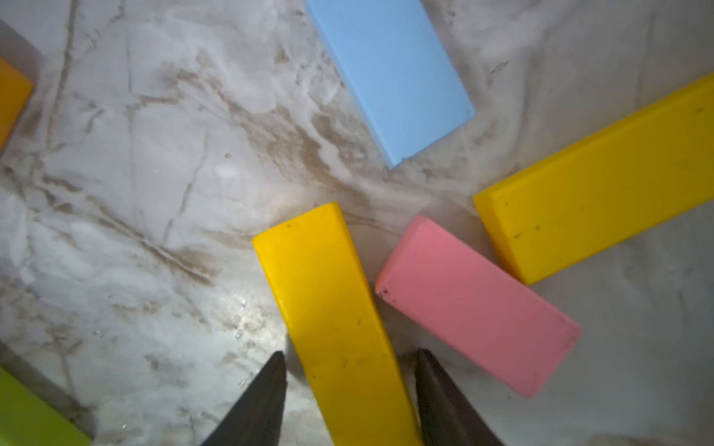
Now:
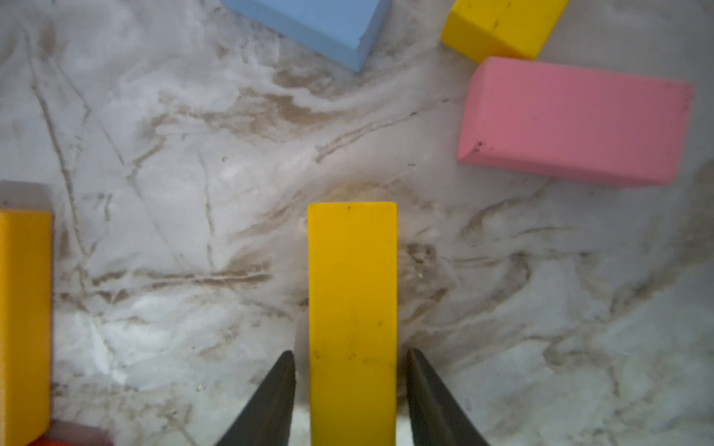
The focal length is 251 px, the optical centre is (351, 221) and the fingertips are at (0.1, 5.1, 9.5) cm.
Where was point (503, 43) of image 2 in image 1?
[513, 254]
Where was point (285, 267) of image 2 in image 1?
[229, 286]
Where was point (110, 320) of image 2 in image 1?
[43, 222]
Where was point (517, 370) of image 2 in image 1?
out of view
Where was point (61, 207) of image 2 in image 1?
[46, 87]
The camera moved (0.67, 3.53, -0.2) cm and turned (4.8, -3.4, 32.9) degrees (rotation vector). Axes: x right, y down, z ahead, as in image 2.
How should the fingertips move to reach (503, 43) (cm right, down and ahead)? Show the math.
Match in image 1: (513, 254)
Lens distortion: small, but non-square pixels can throw off triangulation
Depth: about 7.8 cm
Right of the camera: about 4.7 cm
Down from the camera: about -5.2 cm
From the fingertips = (right, down, depth) - fingertips = (4.7, -5.2, 7.8) - (0.1, 5.1, 9.5) = (4.6, -10.3, -1.7) cm
Would closing now pinch that exact spot? no
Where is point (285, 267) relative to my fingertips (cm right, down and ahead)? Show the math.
Match in image 1: (229, 286)
Lens distortion: small
With the camera's turn undone = (229, 286) rotated by (-4.8, 3.4, -32.9) degrees = (303, 359)
Shift in y = 359 - 267 = 92 px
Pixels from centre = 359 - 221 = 138 px
Depth = (focal length * move down - pixels from centre * move ahead) / shift = (251 * 3.53 - 138 * (-0.2)) / 92 = (886.03 - (-27.6)) / 92 = 913.63 / 92 = 9.9 cm
Right of the camera = (x - centre x) * depth / focal length = (285 - 351) * 9.9 / 251 = -2.6 cm
Down from the camera = (y - centre y) * depth / focal length = (267 - 221) * 9.9 / 251 = 1.8 cm
From the fingertips = (right, down, depth) - fingertips = (-2.6, 1.8, 9.9) - (0.1, 5.1, 9.5) = (-2.7, -3.3, 0.4) cm
Would closing now pinch that exact spot? no
